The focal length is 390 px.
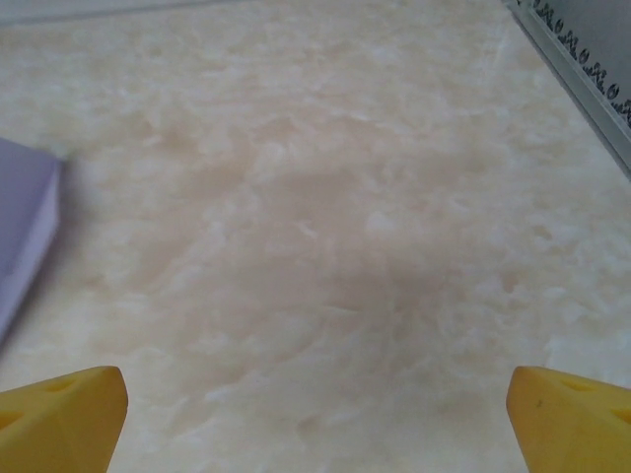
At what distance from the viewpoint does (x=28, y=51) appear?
404 millimetres

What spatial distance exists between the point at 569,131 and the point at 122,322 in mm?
361

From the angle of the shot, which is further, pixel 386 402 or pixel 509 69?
pixel 509 69

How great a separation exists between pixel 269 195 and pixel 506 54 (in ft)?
0.892

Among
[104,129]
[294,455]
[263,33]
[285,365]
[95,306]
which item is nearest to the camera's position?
[294,455]

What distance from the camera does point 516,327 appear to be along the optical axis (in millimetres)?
228

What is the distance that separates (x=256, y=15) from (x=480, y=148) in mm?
287

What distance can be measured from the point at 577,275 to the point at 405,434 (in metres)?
0.149

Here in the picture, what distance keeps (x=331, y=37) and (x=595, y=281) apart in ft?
1.050

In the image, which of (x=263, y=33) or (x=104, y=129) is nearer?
(x=104, y=129)

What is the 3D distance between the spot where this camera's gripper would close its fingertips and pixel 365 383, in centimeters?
13.2

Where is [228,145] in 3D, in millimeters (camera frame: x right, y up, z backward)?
(-72, 78, -318)

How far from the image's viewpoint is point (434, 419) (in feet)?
0.670

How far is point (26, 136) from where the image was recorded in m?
0.335

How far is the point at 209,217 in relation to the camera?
11.03 inches

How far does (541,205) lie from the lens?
10.77 inches

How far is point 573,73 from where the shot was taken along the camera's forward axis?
35.1 cm

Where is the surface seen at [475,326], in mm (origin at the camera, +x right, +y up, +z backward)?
(95, -51, -230)

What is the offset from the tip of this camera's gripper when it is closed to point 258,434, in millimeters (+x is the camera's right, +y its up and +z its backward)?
(-31, -67, -111)

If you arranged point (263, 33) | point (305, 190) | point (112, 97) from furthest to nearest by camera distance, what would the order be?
point (263, 33) → point (112, 97) → point (305, 190)

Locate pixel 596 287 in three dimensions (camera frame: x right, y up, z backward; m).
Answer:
(0.175, -0.029, -0.239)

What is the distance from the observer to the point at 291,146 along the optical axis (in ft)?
1.030

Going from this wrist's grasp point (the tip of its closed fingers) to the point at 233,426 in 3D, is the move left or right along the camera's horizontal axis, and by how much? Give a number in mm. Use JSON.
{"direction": "left", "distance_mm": 45}

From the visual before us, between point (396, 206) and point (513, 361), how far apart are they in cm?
12.3

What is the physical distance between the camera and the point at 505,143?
1.006ft

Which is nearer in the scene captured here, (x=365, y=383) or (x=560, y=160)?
(x=365, y=383)

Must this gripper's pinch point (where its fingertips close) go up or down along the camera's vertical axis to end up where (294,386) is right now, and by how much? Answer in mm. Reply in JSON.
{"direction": "down", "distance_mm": 46}
